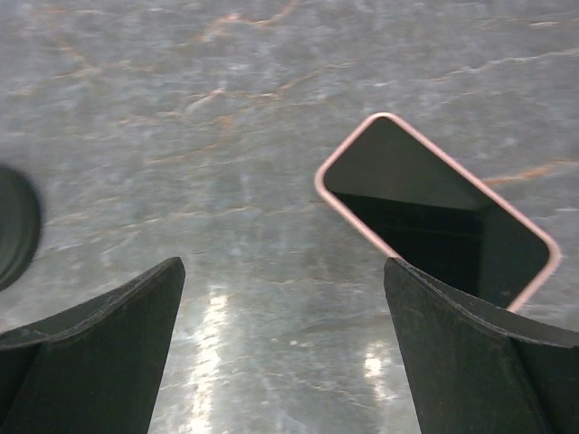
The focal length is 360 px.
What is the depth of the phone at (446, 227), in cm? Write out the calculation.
Real size ≈ 15.4 cm
Opposite edges: (341, 143), (530, 295)
Size in pixels = √((530 − 341)² + (295 − 143)²) = 243 px
Depth = focal length × real size ÷ size in pixels = 360 × 15.4 ÷ 243 = 22.8 cm
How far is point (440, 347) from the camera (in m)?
0.097
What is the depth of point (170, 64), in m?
0.293
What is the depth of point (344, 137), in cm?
26.1
